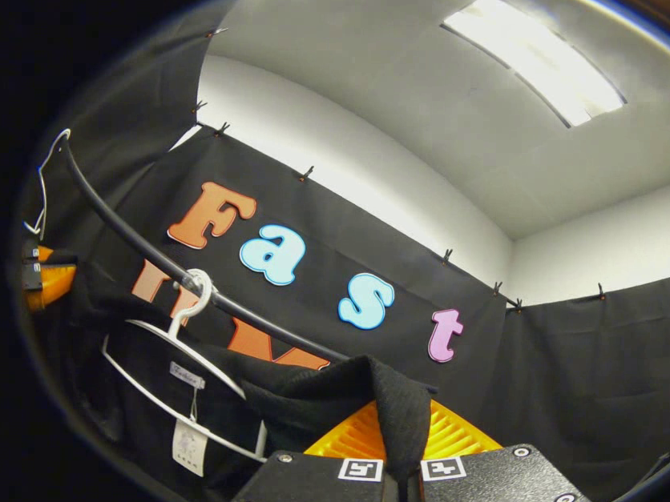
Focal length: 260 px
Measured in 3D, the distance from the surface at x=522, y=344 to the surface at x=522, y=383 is 9.4 inches.
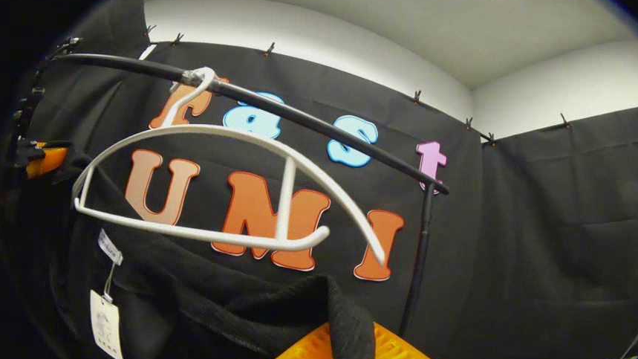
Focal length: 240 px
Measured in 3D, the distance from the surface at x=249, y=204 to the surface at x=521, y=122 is 81.5 inches.
